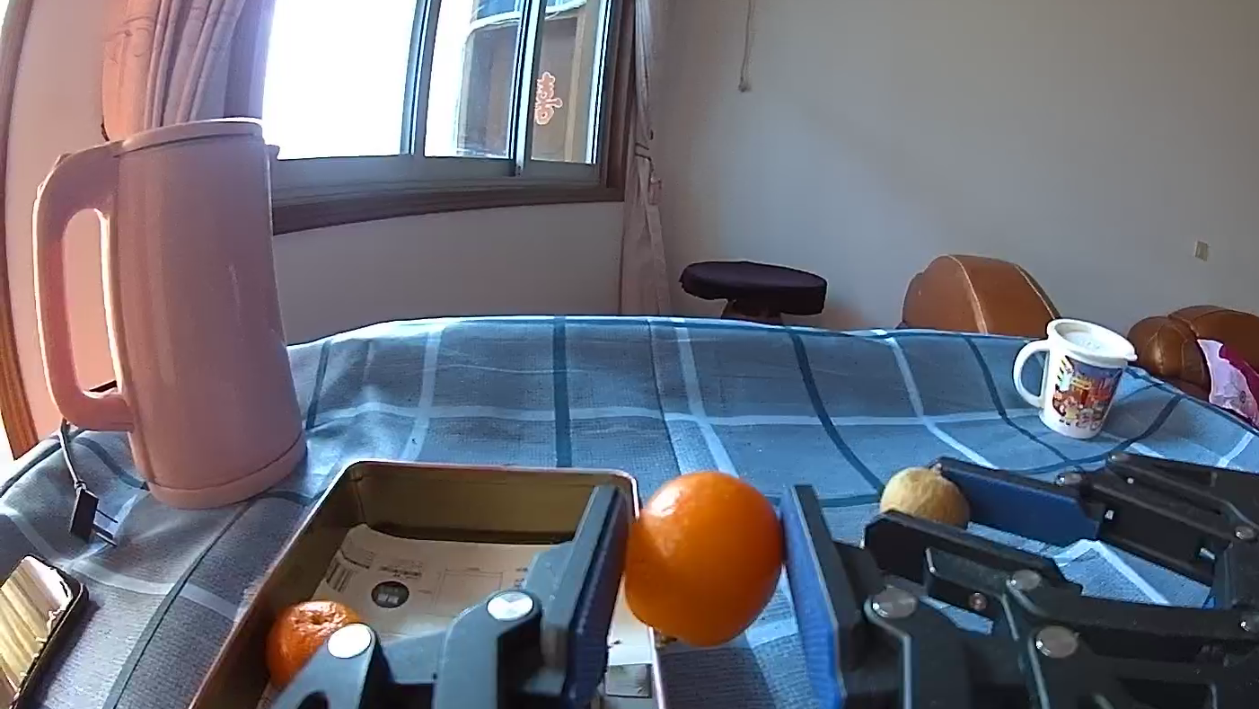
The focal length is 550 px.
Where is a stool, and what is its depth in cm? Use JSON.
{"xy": [761, 292], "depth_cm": 211.6}
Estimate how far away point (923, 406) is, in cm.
47.7
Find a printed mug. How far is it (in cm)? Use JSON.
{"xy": [1089, 357], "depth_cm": 41.7}
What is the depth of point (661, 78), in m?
2.25
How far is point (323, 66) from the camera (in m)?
0.91
